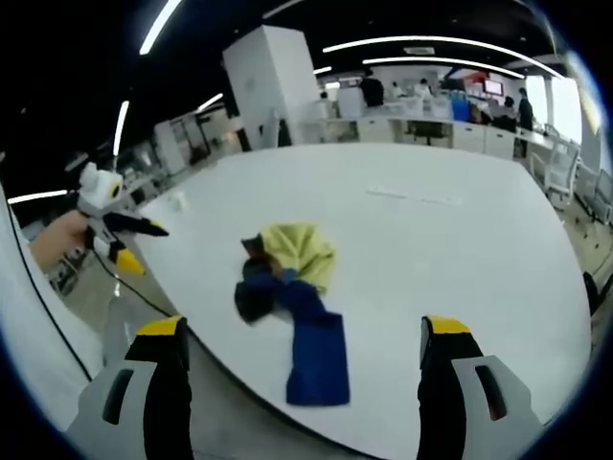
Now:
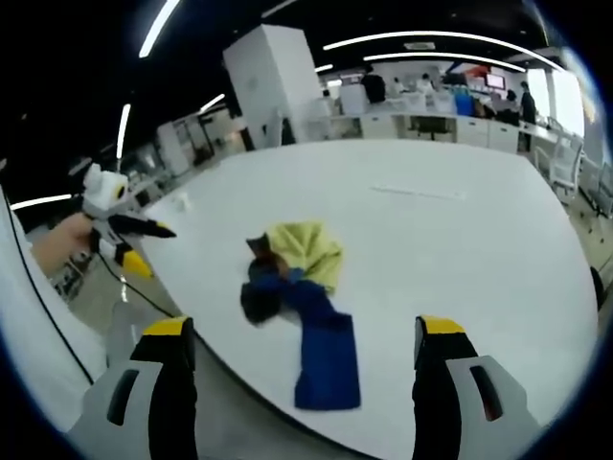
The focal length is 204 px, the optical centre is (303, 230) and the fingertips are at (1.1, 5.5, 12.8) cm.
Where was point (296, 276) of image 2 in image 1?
[289, 277]
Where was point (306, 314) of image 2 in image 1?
[298, 313]
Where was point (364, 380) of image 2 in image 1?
[353, 378]
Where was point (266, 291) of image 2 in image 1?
[260, 290]
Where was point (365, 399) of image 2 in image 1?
[354, 395]
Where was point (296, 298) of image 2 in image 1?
[289, 297]
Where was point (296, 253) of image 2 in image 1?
[289, 254]
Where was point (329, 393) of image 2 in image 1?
[319, 389]
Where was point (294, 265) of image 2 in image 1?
[287, 266]
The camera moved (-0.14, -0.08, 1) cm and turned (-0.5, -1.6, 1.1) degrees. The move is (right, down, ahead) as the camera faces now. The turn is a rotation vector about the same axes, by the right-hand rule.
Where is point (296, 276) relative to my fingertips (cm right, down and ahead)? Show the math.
In image 1: (289, 277)
Lens distortion: small
Without the rotation = (289, 277) rotated by (0.5, 1.6, -1.1) degrees = (296, 275)
Disparity in y = 275 - 276 = -1 px, too small to triangulate
Estimated depth ~ 31.7 cm
Right of the camera ~ -1.1 cm
Down from the camera ~ 7.3 cm
Offset = (right, down, depth) - fingertips = (-1.1, 7.3, 31.7) - (1.1, 5.5, 12.8) = (-2.2, 1.8, 18.9) cm
Between the fingers? no
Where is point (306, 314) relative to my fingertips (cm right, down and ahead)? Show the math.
In image 1: (298, 313)
Lens distortion: small
Without the rotation = (298, 313) rotated by (0.5, 1.6, -1.1) degrees = (305, 311)
Disparity in y = 311 - 314 = -3 px, too small to triangulate
Estimated depth ~ 29.9 cm
Right of the camera ~ 0.5 cm
Down from the camera ~ 13.1 cm
Offset = (right, down, depth) - fingertips = (0.5, 13.1, 29.9) - (1.1, 5.5, 12.8) = (-0.6, 7.6, 17.1) cm
Between the fingers? no
